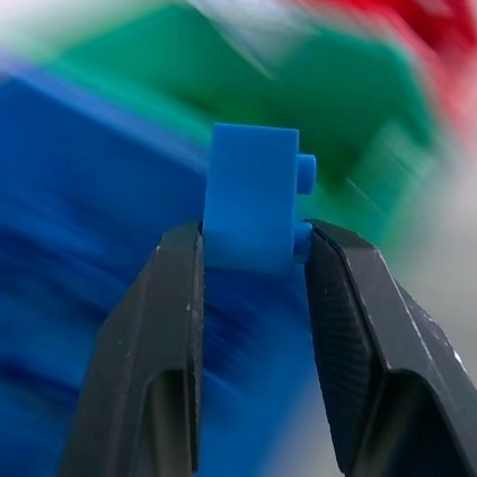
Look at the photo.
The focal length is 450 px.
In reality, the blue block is 1.8 centimeters wide.
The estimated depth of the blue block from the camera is 8.9 centimeters.
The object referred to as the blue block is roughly 3.0 centimeters long.
